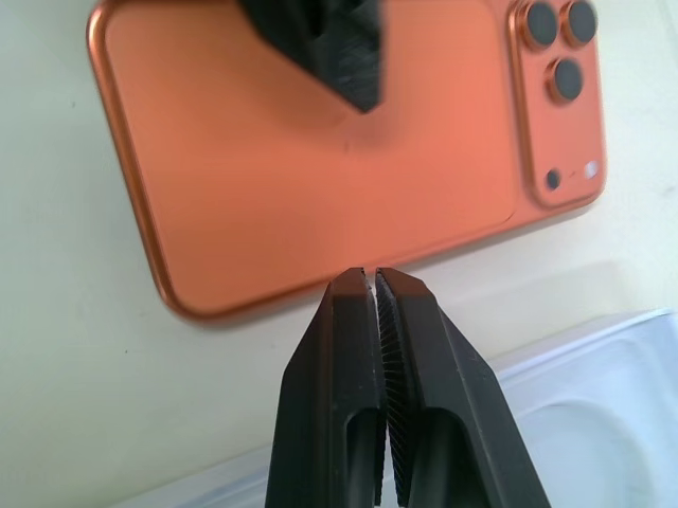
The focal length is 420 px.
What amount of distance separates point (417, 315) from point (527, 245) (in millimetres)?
115

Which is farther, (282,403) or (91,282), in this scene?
(91,282)

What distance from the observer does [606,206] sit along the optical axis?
187 mm

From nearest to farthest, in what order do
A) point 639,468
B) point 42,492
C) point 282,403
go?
1. point 282,403
2. point 42,492
3. point 639,468

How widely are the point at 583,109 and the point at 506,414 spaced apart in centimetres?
17.1

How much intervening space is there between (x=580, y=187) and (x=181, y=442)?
0.179m

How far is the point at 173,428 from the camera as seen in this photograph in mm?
111

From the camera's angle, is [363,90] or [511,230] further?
[511,230]

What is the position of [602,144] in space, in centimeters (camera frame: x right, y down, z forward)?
(12.2, -5.0, 18.7)

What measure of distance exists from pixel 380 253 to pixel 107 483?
0.098m

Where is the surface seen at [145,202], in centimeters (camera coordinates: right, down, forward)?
(-5.2, -1.4, 11.5)

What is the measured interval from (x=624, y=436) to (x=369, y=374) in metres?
0.144

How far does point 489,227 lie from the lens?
6.30 inches

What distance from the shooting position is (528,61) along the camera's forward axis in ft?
0.548

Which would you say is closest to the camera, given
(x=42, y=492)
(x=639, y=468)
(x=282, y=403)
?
(x=282, y=403)

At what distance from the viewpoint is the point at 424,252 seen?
0.481ft

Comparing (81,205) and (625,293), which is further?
(625,293)

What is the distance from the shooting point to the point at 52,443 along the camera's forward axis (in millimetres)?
102

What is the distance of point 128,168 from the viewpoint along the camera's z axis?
0.373 feet

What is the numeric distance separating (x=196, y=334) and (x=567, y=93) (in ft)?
0.567

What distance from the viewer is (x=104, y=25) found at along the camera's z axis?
0.109 m

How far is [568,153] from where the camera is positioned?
6.89 inches

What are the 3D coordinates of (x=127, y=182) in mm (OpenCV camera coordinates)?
(-57, -20, 115)
